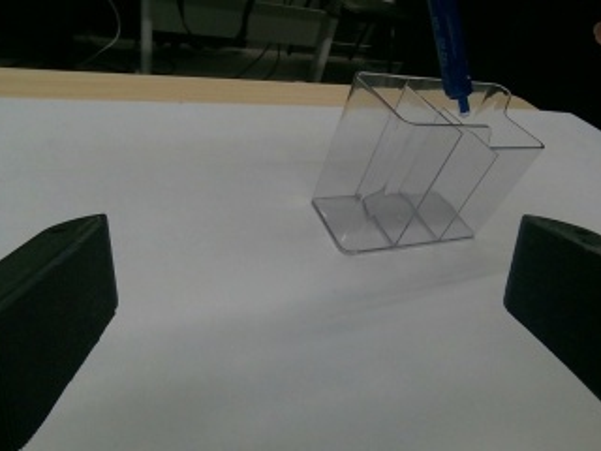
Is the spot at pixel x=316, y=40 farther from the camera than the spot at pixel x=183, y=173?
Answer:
Yep.
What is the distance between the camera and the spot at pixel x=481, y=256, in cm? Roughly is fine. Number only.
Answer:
31
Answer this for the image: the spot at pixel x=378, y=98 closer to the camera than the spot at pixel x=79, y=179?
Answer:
Yep.
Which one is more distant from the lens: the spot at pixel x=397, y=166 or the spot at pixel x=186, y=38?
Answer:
spot at pixel x=186, y=38
